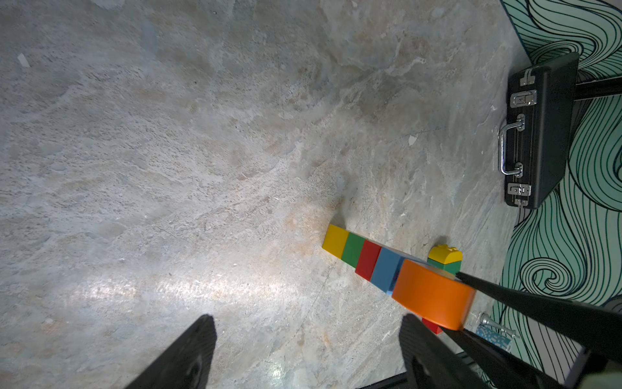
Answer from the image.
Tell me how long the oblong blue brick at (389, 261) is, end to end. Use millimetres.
32
